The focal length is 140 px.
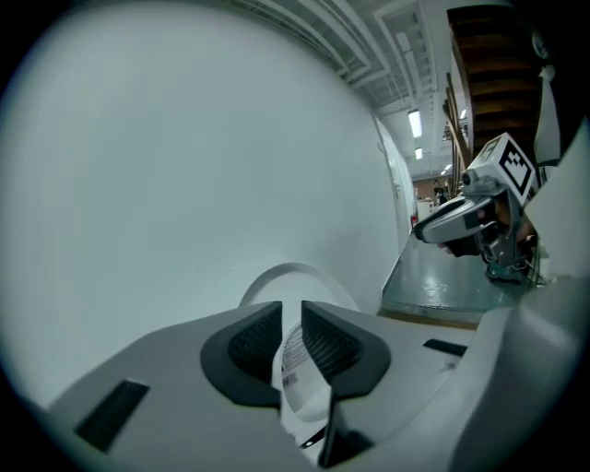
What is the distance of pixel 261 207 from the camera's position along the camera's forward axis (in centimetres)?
35.0

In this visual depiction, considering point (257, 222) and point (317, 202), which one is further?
point (317, 202)

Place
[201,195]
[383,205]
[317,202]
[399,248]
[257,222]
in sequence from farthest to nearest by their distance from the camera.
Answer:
[399,248] > [383,205] > [317,202] > [257,222] > [201,195]

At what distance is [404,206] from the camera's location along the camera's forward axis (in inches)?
71.12

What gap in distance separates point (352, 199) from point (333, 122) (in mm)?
455

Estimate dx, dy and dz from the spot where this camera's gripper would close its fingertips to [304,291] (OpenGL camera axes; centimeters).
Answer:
(2.2, -9.9, -24.6)

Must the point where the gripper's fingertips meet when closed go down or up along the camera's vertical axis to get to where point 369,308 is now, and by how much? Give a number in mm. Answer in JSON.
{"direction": "down", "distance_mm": 451}

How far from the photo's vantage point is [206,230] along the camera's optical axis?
0.263 meters

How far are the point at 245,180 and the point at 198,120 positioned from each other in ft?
0.676

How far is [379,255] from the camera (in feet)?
3.066

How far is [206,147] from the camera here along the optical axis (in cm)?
26.6

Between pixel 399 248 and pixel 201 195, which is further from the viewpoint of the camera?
pixel 399 248

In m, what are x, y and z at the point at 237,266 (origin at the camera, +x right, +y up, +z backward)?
(-0.126, -0.072, -0.296)

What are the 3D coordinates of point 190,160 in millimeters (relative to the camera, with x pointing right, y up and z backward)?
(-227, 163, -244)

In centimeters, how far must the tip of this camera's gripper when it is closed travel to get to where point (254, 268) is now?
23.7

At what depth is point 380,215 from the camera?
0.976 meters

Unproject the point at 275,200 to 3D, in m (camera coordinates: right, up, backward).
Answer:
(-0.051, 0.096, -0.380)

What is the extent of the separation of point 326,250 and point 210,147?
1.594 feet

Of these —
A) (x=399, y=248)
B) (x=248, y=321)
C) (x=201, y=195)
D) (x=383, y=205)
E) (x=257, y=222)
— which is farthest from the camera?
(x=399, y=248)

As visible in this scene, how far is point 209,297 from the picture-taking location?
0.819 feet

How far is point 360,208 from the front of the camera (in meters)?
0.743

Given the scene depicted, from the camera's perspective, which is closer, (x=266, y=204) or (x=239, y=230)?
(x=239, y=230)

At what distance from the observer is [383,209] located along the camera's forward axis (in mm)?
1056

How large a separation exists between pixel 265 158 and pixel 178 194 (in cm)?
25.2

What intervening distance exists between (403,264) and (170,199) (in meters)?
2.031

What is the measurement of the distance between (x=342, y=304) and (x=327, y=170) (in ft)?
1.698

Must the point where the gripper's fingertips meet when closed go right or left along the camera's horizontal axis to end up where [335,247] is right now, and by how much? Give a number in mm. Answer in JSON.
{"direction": "right", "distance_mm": 161}
